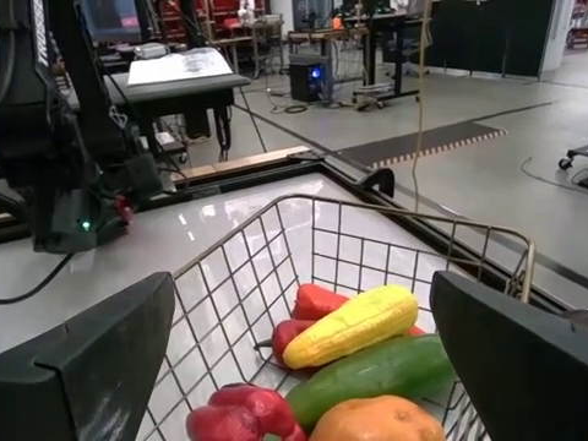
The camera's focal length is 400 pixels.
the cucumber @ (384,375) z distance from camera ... 30.0cm
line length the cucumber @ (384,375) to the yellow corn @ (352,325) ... 4.2cm
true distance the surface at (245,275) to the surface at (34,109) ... 28.6cm
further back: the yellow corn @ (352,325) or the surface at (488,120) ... The surface at (488,120)
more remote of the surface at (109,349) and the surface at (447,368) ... The surface at (447,368)
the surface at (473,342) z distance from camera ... 9.0cm
